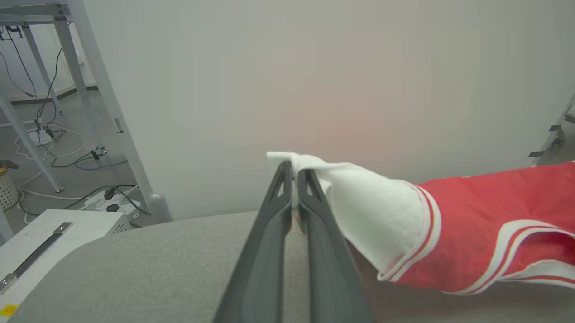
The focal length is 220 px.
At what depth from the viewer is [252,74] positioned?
0.445 metres

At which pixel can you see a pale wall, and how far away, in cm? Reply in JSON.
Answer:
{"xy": [314, 66], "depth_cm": 44.9}

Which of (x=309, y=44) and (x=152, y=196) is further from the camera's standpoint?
(x=152, y=196)

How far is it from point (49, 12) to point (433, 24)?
1.340 metres

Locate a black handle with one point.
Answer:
[37, 251]

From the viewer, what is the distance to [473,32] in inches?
17.51

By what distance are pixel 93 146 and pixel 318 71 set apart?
1.575m

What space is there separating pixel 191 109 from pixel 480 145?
783 mm

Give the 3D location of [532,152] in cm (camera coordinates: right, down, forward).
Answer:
(78.7, -2.7, 67.4)

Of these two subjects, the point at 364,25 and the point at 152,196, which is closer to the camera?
the point at 364,25

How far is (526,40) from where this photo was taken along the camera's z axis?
46.7cm

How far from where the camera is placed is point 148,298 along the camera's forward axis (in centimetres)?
24.6

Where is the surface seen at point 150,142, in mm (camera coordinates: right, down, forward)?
(-316, -45, 502)

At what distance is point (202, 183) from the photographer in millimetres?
582

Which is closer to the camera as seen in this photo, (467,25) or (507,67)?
(467,25)

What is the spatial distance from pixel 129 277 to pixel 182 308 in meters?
0.092

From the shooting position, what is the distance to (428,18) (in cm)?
42.1

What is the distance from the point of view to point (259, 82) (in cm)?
45.4

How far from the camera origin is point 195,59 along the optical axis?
417 millimetres
